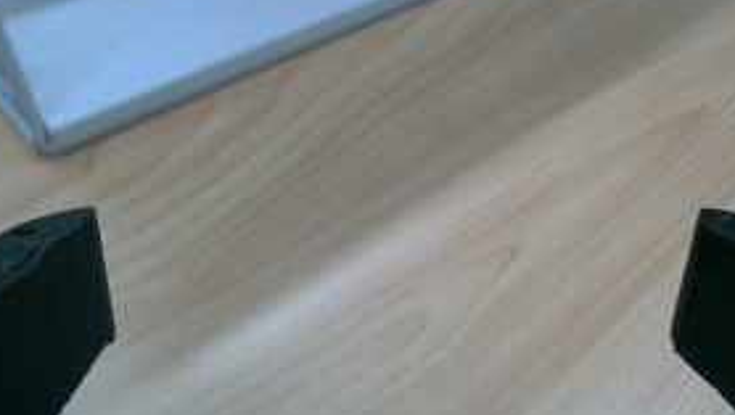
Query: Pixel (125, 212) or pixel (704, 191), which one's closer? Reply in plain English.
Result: Pixel (125, 212), it seems.
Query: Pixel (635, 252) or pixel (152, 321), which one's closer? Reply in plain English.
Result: Pixel (152, 321), it seems.
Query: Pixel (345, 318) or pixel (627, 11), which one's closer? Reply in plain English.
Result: Pixel (345, 318), it seems.
